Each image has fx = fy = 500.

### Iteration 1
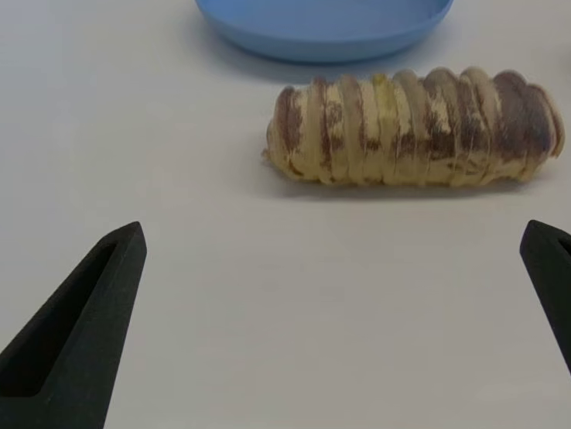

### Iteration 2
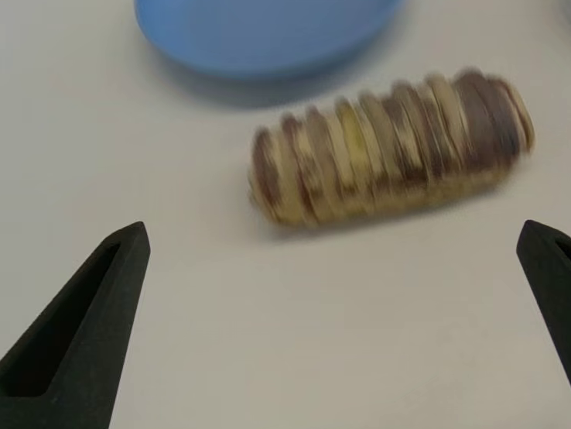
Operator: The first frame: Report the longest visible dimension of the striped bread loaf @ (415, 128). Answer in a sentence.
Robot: That's around 15.1 centimeters.
